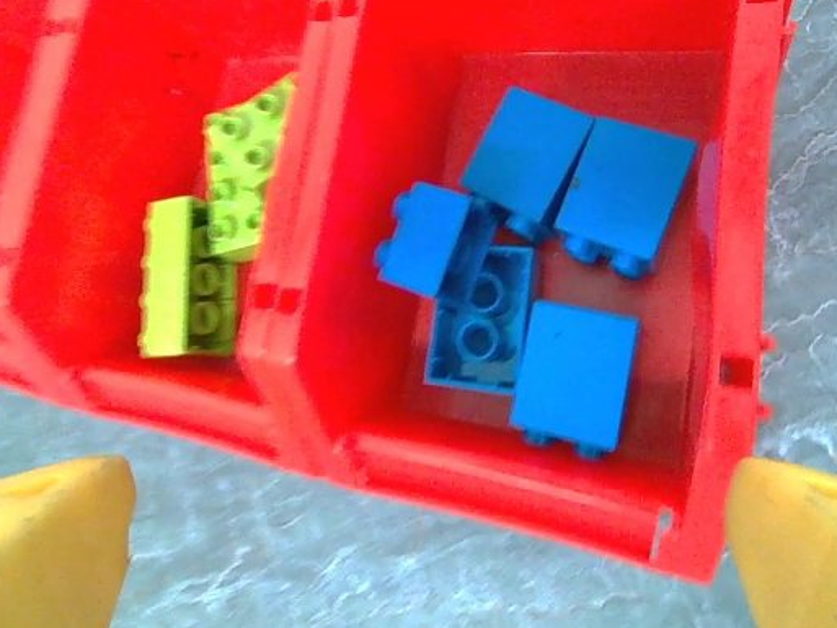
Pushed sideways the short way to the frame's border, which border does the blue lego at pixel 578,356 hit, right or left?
right
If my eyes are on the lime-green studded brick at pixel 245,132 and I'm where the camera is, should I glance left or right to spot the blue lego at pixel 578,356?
right
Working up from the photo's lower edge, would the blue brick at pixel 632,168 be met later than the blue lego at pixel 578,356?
yes
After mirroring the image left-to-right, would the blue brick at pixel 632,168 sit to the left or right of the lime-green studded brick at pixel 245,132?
left
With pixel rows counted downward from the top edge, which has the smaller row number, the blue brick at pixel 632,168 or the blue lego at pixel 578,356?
the blue brick
